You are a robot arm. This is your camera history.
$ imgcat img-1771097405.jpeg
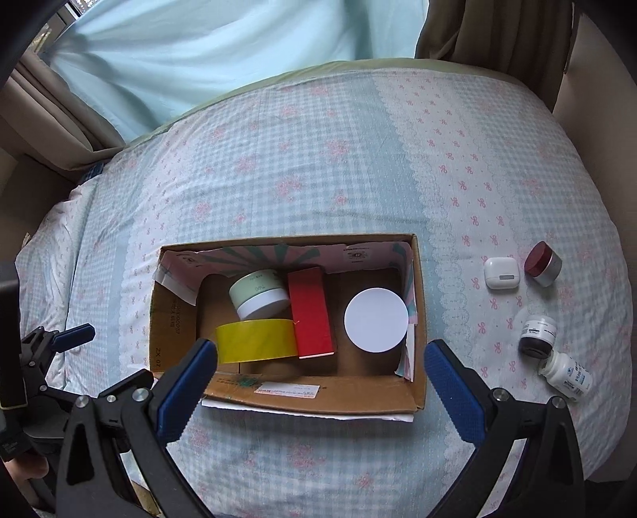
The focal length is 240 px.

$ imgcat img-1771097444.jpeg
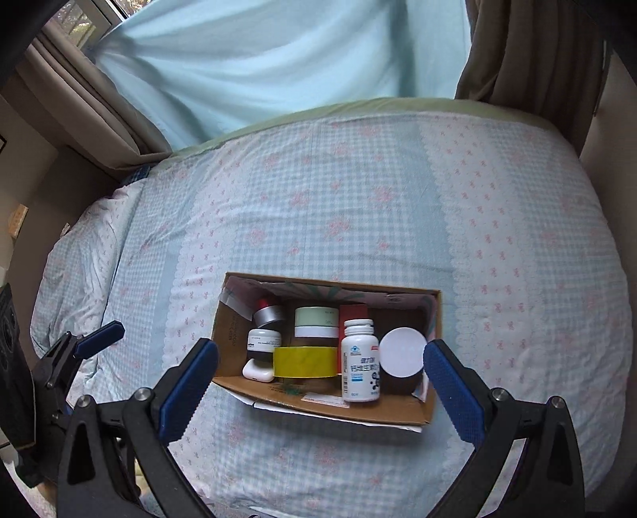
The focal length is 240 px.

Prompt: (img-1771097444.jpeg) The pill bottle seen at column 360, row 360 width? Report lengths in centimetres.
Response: 4.9

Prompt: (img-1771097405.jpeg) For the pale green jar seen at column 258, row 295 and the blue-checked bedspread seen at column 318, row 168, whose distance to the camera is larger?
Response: blue-checked bedspread

